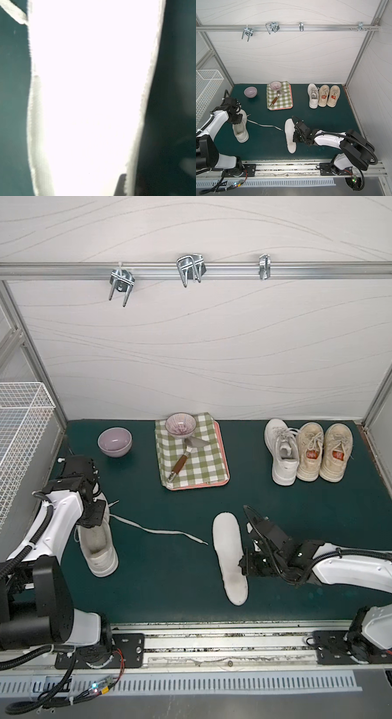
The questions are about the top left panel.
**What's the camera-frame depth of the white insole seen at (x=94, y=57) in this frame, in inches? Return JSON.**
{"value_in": 4.4}

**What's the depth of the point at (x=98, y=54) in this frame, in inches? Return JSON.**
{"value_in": 4.3}

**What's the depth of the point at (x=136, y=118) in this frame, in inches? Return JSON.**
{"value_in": 3.9}

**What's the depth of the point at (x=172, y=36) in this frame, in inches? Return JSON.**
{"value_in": 3.5}

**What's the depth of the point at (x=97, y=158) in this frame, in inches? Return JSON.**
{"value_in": 4.8}

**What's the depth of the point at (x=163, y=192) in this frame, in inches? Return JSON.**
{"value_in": 4.1}

